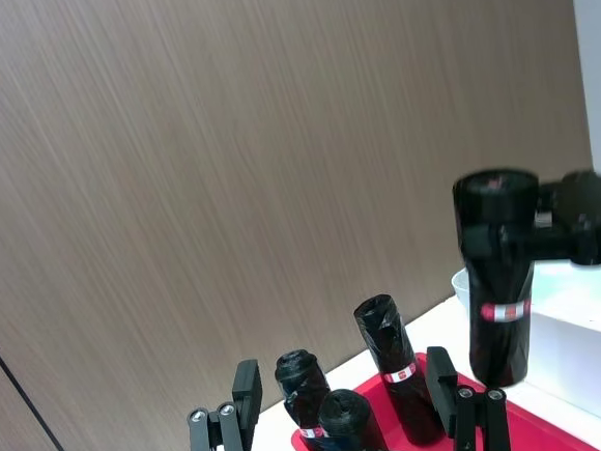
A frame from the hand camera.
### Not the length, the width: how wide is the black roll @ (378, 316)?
0.037 metres

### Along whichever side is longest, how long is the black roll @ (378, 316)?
0.162 metres

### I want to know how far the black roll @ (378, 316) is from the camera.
0.398 metres

